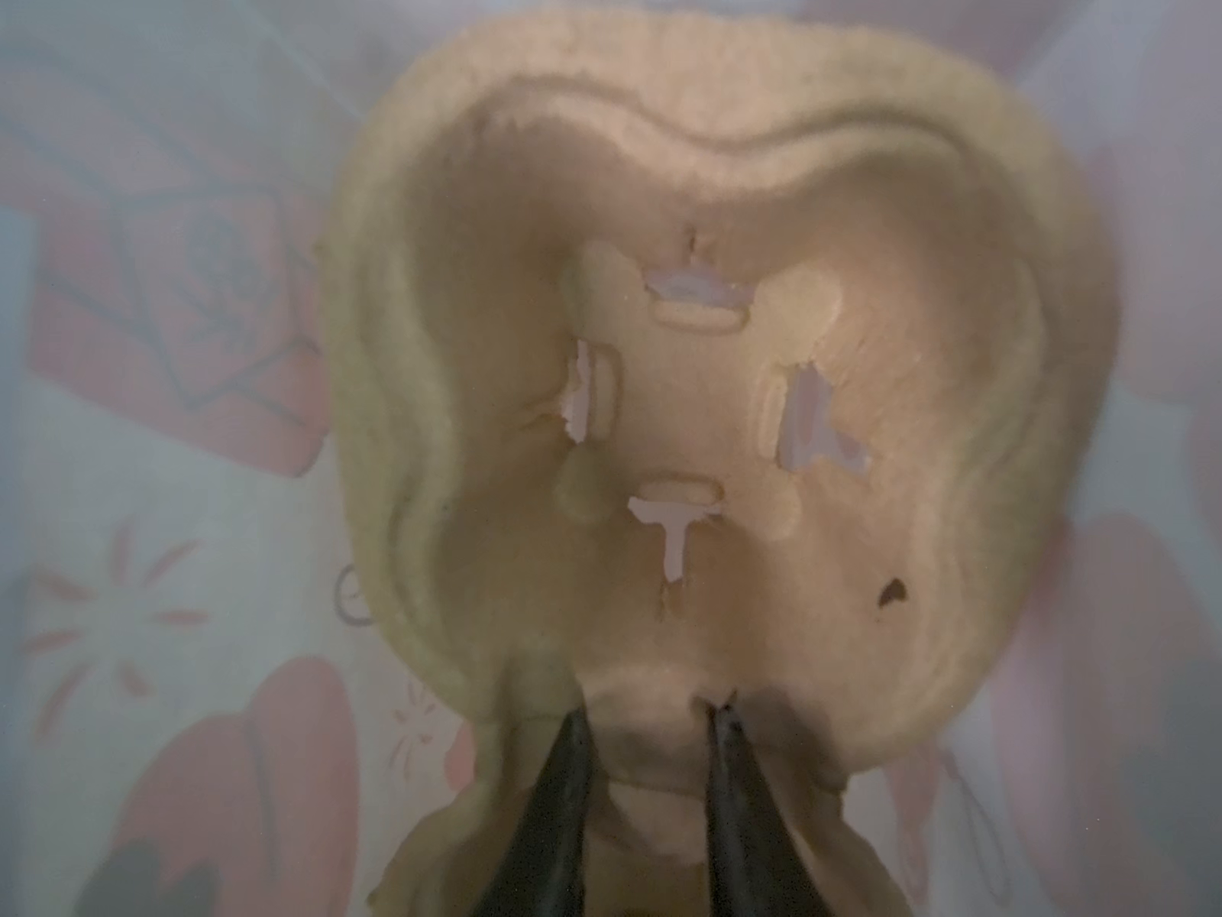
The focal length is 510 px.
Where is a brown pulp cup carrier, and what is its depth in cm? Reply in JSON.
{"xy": [596, 150], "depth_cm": 7.3}
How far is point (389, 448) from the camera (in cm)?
7.9
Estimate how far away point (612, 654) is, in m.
0.09
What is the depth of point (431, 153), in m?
0.07
